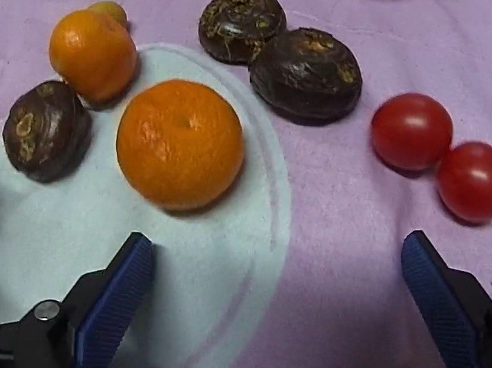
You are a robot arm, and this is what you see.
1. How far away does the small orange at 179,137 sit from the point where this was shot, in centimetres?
10.9 centimetres.
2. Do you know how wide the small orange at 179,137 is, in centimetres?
4.2 centimetres.
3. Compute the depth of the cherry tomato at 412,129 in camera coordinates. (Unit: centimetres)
12.3 centimetres.
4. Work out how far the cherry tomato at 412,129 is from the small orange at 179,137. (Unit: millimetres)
79 millimetres.
